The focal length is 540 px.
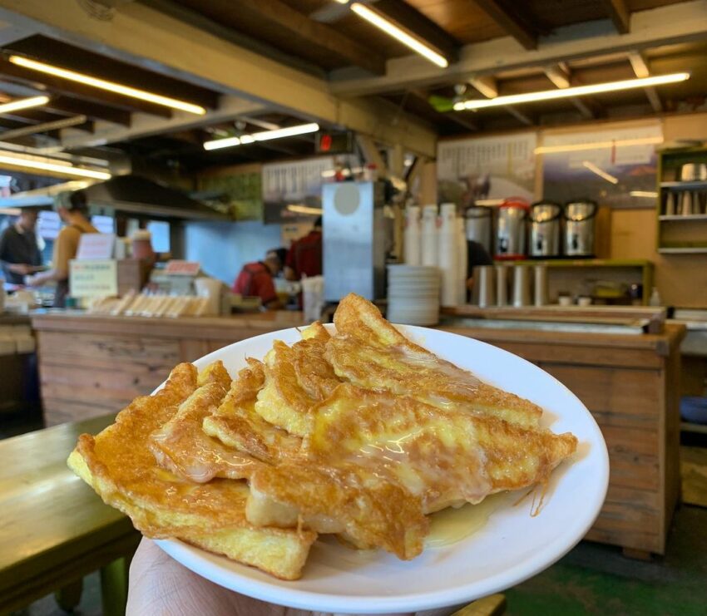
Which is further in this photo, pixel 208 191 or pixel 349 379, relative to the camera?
pixel 208 191

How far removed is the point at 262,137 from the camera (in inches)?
232

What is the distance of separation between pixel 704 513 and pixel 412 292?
2114 mm

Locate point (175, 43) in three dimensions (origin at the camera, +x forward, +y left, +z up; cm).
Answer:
(346, 114, 170)

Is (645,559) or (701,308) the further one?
(701,308)

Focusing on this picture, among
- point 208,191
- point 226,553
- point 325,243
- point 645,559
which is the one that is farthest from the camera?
point 208,191

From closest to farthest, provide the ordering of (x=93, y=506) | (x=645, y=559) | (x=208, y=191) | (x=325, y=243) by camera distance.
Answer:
(x=93, y=506)
(x=645, y=559)
(x=325, y=243)
(x=208, y=191)

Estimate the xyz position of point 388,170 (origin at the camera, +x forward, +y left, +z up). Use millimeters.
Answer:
(5500, -351, 1397)

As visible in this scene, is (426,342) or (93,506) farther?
(93,506)

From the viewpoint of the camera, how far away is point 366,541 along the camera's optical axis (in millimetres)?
558

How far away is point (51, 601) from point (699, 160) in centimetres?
628

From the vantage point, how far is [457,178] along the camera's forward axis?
673 centimetres

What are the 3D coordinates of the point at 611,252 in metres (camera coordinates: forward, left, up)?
(6.06, -2.90, 0.63)

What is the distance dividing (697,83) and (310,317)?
4490mm

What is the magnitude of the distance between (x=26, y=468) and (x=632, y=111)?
20.9 ft

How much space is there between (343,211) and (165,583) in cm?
275

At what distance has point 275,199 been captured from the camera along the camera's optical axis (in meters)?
8.30

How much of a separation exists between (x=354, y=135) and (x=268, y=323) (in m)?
2.53

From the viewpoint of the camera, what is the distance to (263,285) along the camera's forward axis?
5.40 metres

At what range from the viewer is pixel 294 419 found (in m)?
0.70

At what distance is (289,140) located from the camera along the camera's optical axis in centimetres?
732

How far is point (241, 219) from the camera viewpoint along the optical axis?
28.7 ft

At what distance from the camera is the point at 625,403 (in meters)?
2.37
